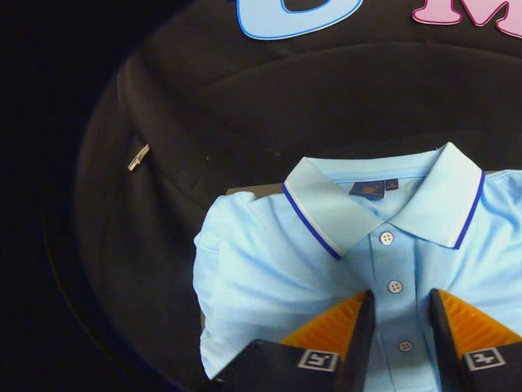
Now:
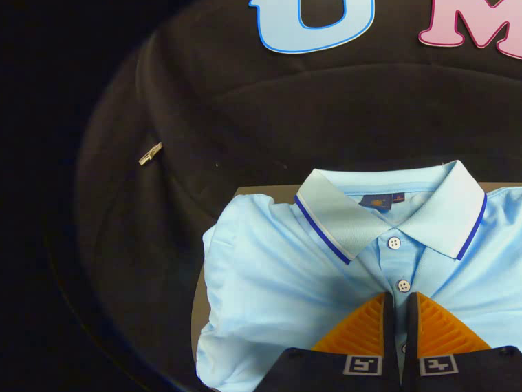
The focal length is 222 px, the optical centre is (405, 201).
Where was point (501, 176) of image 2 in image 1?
[499, 155]
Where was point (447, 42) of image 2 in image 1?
[443, 20]
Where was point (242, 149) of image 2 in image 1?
[231, 141]
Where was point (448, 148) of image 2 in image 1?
[446, 126]
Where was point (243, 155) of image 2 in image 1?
[233, 146]
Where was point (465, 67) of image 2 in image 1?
[463, 45]
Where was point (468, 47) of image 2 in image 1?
[466, 25]
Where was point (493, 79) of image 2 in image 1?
[492, 57]
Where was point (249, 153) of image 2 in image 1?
[239, 144]
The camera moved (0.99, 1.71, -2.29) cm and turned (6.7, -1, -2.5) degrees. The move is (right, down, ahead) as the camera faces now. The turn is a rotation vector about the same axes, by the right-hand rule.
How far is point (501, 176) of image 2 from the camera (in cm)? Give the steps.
Match in image 1: (499, 155)
Lens distortion: too large to triangulate
Estimated depth: about 88.9 cm
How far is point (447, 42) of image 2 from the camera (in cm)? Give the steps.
Match in image 1: (443, 20)
Lens distortion: too large to triangulate
Estimated depth: about 42.2 cm
